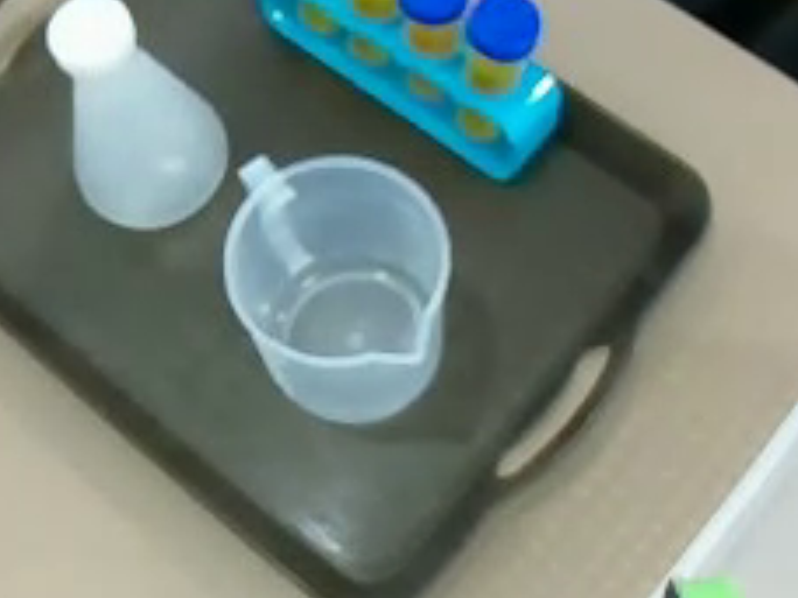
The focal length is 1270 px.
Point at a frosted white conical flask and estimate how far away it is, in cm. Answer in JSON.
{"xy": [145, 131], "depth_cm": 61.4}
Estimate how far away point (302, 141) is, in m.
0.687
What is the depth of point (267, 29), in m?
0.718
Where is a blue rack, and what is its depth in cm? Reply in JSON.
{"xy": [316, 15], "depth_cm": 67.3}
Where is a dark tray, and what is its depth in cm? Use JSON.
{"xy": [565, 250], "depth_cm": 64.6}
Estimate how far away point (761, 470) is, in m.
0.522
